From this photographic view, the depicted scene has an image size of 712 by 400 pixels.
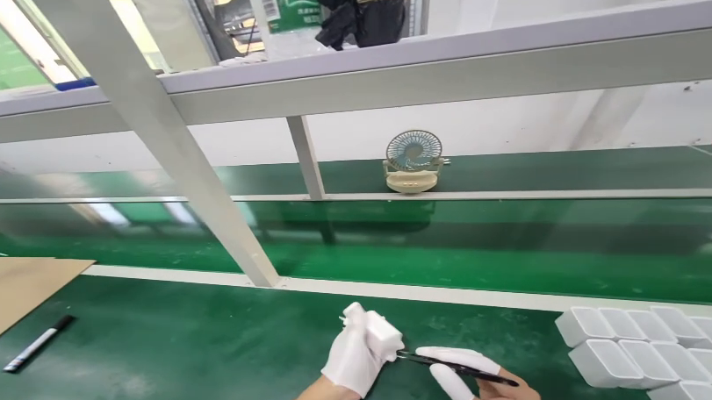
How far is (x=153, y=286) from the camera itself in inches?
21.23

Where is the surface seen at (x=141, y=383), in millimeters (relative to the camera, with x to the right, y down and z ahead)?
(-348, 388, 345)

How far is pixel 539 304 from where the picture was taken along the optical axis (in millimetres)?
477

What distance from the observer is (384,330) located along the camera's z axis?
1.077ft

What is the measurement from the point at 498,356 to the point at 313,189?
70.6 cm

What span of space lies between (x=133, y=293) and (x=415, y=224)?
34.13 inches

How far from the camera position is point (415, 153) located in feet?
2.794

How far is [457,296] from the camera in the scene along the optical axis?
0.521 metres

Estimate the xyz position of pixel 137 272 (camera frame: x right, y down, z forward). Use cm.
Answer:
(-54.8, 23.3, 60.9)

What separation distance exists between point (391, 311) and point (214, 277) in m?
0.391

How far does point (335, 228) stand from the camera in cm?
99.7

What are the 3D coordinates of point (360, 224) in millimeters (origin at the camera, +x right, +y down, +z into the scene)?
(17, 120, 1019)

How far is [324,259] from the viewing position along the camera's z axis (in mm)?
626

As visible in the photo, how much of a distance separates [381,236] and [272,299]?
0.583 metres

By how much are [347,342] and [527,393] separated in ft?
0.627

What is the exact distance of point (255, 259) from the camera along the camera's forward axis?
0.469 metres

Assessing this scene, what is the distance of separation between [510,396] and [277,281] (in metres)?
0.442

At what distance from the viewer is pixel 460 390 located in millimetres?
238
